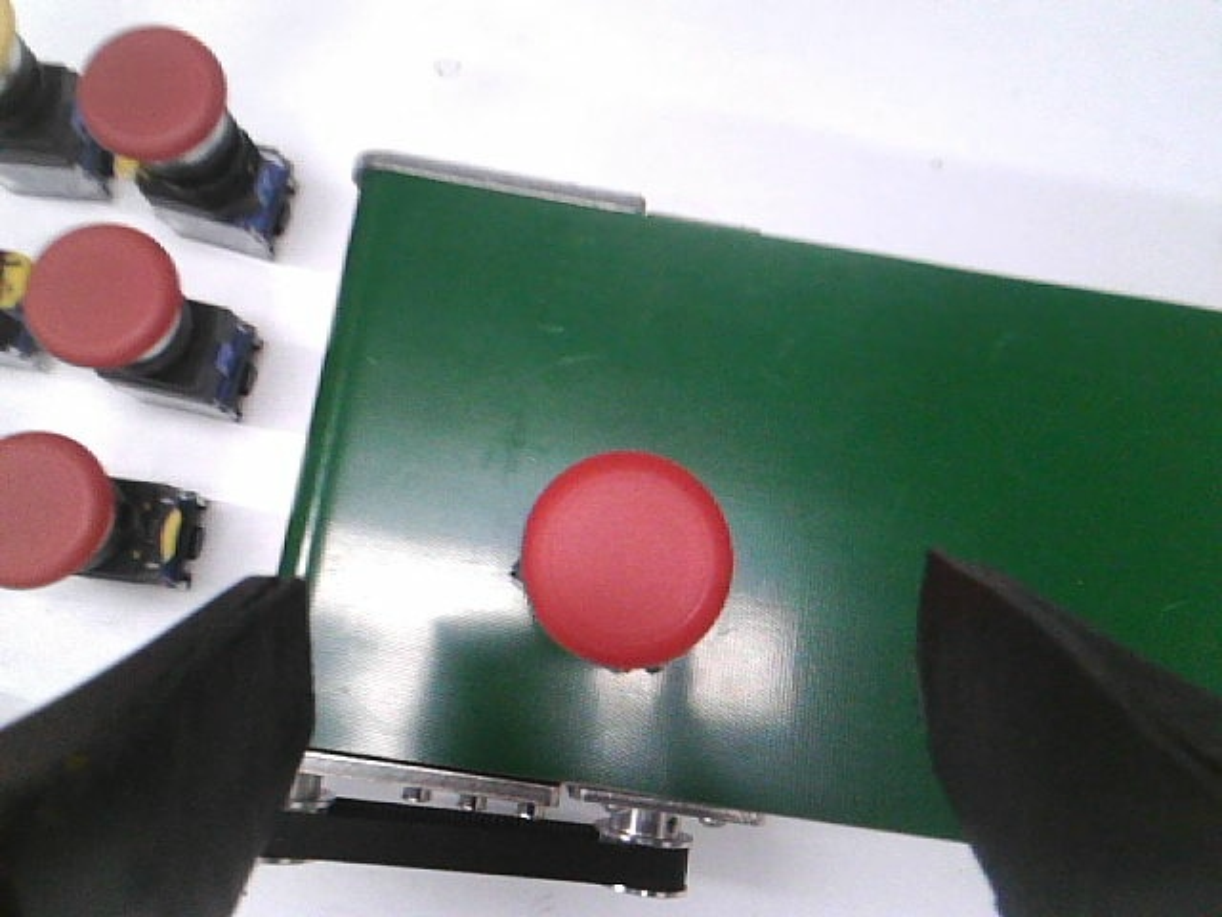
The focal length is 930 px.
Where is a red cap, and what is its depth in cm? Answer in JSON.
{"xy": [625, 545], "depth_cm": 17.1}
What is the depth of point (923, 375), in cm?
25.4
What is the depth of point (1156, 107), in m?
0.355
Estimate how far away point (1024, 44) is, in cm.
35.7
